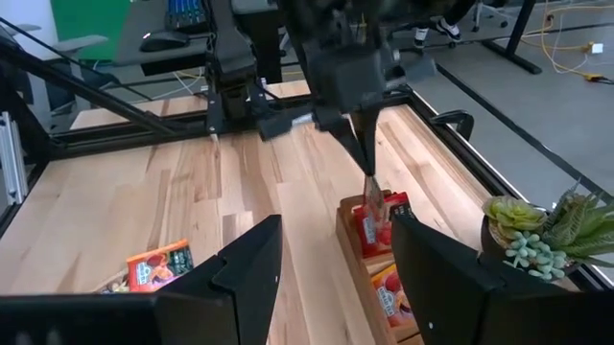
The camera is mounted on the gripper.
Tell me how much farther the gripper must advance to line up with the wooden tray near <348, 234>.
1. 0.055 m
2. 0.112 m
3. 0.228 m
3
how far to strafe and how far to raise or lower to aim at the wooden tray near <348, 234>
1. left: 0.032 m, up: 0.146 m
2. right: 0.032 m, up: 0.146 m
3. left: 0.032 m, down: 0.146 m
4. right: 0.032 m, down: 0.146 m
4
